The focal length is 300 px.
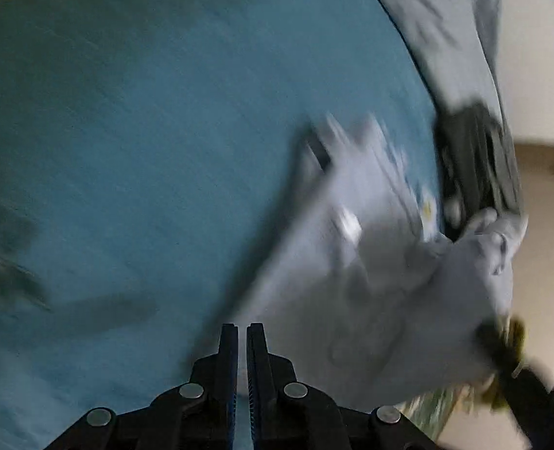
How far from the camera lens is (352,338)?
21.7cm

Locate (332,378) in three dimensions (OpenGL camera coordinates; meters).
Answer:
(0.045, -0.113, -0.201)

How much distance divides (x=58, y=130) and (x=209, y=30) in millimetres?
104

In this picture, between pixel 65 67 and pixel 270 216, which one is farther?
pixel 270 216

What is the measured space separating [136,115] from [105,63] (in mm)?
32

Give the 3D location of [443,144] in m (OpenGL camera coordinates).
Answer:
(0.269, 0.131, -0.414)

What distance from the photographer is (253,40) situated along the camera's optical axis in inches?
6.73

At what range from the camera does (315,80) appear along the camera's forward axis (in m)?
0.212

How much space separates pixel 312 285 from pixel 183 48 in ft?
0.532

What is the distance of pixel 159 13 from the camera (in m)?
0.126

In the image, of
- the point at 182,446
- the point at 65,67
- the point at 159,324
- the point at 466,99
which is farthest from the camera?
the point at 466,99

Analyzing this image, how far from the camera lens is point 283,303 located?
176mm

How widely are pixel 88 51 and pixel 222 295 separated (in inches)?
5.96

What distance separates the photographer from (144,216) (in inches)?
5.29

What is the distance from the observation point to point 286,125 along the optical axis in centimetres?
19.5

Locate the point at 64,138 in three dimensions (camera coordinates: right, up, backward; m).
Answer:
(-0.091, 0.041, -0.104)

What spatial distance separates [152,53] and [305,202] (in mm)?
131

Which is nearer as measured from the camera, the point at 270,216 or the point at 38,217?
the point at 38,217

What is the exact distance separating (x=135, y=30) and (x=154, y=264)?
124mm

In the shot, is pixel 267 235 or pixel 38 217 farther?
pixel 267 235

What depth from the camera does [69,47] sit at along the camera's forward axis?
9.7 centimetres

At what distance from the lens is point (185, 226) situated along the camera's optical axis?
15.0 centimetres

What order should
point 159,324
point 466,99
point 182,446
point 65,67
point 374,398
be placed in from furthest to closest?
point 466,99 → point 374,398 → point 159,324 → point 65,67 → point 182,446
